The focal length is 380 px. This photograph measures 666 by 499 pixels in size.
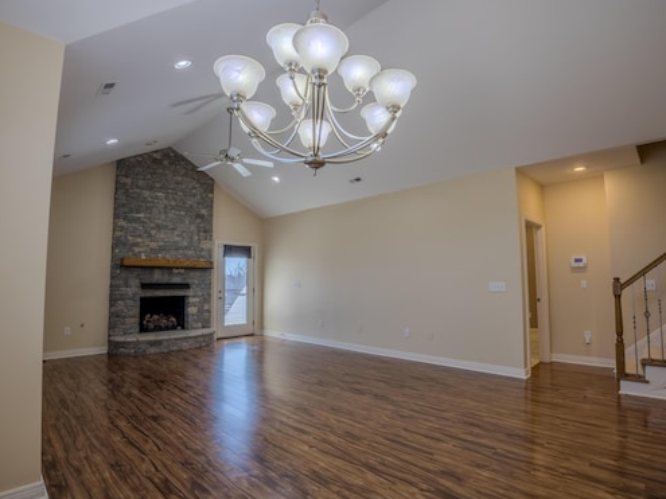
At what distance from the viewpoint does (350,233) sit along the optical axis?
7.07m

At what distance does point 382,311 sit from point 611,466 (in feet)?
13.4

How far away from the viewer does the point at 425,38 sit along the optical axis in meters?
3.71

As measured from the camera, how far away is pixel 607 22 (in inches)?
122

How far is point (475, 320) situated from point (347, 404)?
2345 mm

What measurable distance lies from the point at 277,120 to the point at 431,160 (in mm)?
2258

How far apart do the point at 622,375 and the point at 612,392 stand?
0.68 feet

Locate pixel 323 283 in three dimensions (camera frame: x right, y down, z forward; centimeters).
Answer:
(-17, 67, 753)

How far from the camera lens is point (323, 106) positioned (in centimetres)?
234

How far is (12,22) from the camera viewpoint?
2218 millimetres

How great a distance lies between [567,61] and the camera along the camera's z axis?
3478 mm

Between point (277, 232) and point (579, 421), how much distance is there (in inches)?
264

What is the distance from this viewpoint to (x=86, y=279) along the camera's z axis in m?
6.82

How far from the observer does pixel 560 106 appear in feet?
13.0

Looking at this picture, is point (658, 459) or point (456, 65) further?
point (456, 65)

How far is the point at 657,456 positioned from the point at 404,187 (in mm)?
4482

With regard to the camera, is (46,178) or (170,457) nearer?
(46,178)

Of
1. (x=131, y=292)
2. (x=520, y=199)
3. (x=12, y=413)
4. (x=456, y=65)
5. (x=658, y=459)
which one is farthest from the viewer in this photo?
(x=131, y=292)

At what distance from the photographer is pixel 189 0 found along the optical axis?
236 centimetres

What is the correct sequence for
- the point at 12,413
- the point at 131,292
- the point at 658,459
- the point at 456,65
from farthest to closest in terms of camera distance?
1. the point at 131,292
2. the point at 456,65
3. the point at 658,459
4. the point at 12,413

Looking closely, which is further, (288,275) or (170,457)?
(288,275)

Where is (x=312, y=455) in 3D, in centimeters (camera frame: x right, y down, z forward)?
(-14, 148, 274)

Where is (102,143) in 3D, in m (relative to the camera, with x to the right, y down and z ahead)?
(-3.10, -1.44, 5.28)
